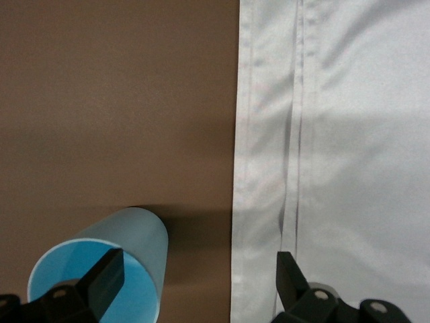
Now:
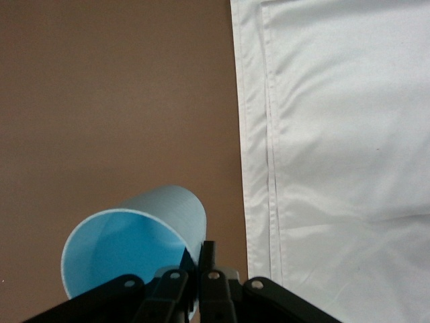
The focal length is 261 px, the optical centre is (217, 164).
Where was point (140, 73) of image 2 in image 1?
out of view
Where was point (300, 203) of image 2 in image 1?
[338, 259]
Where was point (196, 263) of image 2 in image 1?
on the gripper
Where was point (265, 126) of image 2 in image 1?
[288, 105]
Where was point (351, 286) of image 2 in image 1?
out of view
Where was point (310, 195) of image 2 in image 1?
[358, 245]
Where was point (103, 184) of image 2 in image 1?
out of view
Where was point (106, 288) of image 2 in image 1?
on the gripper
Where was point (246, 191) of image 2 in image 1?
[238, 230]
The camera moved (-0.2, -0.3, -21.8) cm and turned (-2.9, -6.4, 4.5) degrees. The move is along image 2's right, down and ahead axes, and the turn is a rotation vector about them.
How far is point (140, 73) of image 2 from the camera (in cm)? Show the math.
Same point in image 1: out of view, so can't triangulate
Depth ≈ 41.6 cm
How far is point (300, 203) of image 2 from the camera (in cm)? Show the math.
Same point in image 1: (338, 259)
Lens distortion: small
With the camera's turn undone = (338, 259) rotated by (2.9, 6.4, -4.5) degrees = (380, 238)
Parallax in x = 380 − 300 = 80 px
Pixels from centre = 380 − 217 = 163 px
Depth = (focal length × move right − pixels from centre × move ahead) / parallax = (261 × (-0.2) − 163 × (-21.8)) / 80 = (-52.2 − (-3553.4)) / 80 = 3501.2 / 80 = 43.8 cm
